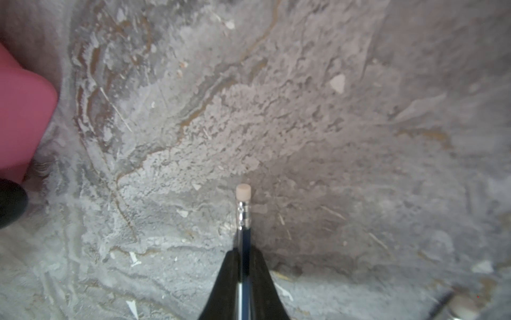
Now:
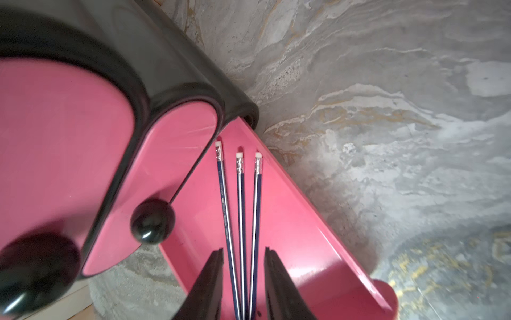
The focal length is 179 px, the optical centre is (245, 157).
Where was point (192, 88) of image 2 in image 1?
moved
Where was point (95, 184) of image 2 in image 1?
out of view
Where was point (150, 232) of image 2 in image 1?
out of view
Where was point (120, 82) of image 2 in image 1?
moved
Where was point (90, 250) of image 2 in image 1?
out of view
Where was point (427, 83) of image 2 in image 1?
out of view
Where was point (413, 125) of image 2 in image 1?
out of view
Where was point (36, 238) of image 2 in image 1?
out of view
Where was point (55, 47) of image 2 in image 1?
moved
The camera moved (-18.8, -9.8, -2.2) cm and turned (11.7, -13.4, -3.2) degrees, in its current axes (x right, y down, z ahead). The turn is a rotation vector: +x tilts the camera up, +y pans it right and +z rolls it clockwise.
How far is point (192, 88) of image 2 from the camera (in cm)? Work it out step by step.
Same point in image 1: it moved, so can't triangulate
Depth by eye ≈ 9.5 cm
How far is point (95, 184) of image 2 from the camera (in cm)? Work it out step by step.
Same point in image 1: out of view, so can't triangulate
Depth by eye ≈ 8.7 cm
